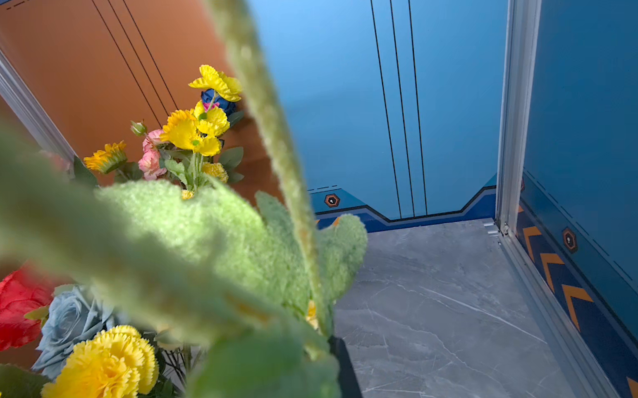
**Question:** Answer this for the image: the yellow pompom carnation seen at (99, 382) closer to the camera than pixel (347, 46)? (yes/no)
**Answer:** Yes.

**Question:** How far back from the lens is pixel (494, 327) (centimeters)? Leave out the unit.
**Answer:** 52.2

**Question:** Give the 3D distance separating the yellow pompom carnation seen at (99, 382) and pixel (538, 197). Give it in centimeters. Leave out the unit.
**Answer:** 72.4

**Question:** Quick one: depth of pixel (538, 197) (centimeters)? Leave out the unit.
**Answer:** 56.1

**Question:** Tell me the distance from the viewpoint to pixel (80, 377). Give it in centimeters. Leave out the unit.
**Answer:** 23.0

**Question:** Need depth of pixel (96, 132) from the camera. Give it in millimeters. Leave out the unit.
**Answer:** 809

